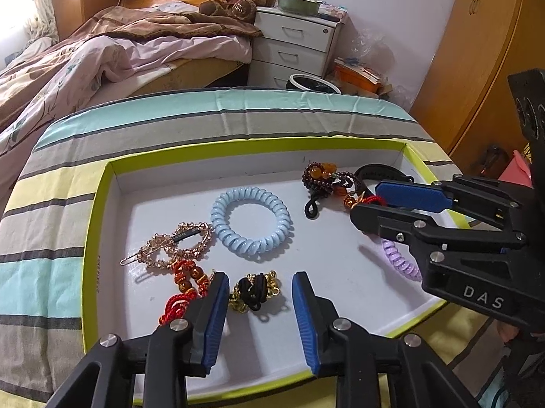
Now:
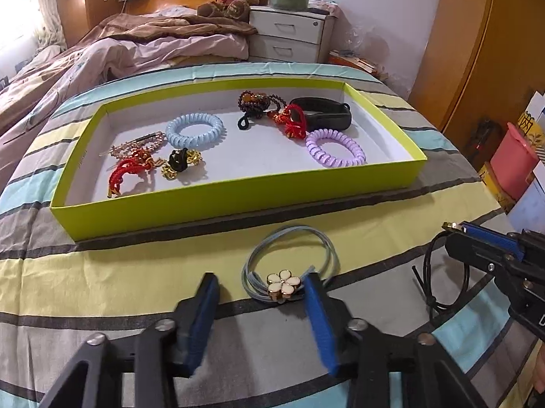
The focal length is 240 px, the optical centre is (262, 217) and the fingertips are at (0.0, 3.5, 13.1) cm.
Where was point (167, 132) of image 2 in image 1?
[214, 221]
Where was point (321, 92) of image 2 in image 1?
[381, 155]
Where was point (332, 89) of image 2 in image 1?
[391, 151]
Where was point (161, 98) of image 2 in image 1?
[195, 157]
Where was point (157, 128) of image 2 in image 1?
[194, 208]
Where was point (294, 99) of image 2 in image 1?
[360, 169]
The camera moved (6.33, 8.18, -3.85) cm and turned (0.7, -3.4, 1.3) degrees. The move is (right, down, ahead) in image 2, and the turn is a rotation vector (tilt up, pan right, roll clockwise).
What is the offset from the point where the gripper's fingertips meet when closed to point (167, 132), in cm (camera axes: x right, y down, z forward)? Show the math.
Same point in image 1: (214, 221)
Lens distortion: too large to triangulate
Depth by eye ~ 19.2 cm
Right of the camera ~ -8.5 cm
Down from the camera ~ -7.6 cm
From the fingertips = (right, down, depth) - fingertips = (-8.5, -7.6, 19.2) - (0.0, 3.5, 13.1) = (-8.5, -11.1, 6.1) cm
Between the fingers? no
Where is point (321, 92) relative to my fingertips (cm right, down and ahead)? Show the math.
Same point in image 1: (381, 155)
Lens distortion: too large to triangulate
Depth by eye ~ 24.7 cm
Right of the camera ~ 6.8 cm
Down from the camera ~ -14.6 cm
From the fingertips = (right, down, depth) - fingertips = (6.8, -14.6, 24.7) - (0.0, 3.5, 13.1) = (6.8, -18.1, 11.6) cm
Between the fingers? no
